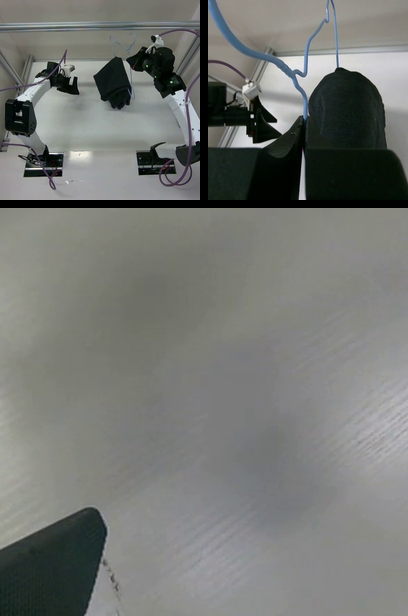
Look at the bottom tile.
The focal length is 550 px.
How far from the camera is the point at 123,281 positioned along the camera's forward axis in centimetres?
23.7

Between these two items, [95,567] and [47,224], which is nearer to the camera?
[95,567]

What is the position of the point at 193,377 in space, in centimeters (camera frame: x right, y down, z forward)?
(-0.4, -1.5, 24.9)

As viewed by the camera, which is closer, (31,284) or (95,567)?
(95,567)

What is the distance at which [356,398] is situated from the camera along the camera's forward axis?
0.267 meters

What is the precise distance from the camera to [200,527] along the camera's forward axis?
0.260 m

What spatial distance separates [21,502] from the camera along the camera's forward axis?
0.241 metres

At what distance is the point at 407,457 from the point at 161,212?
0.550ft

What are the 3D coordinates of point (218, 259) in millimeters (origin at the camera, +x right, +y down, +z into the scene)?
(7, -66, 244)

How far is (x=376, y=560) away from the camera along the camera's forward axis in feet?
0.932

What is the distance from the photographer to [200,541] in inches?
10.26

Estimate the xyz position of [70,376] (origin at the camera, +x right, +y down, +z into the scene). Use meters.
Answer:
(-0.054, -0.014, 0.238)

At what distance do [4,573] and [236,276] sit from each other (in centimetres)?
17.6

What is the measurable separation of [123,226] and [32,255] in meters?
0.037

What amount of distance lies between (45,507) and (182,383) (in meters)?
0.079

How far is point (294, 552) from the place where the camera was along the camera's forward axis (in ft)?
0.893

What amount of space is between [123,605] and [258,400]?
115 mm

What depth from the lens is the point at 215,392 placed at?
0.252 meters

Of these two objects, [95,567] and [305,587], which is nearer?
[95,567]

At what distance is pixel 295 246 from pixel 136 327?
8.0 centimetres

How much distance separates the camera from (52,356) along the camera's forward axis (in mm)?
235
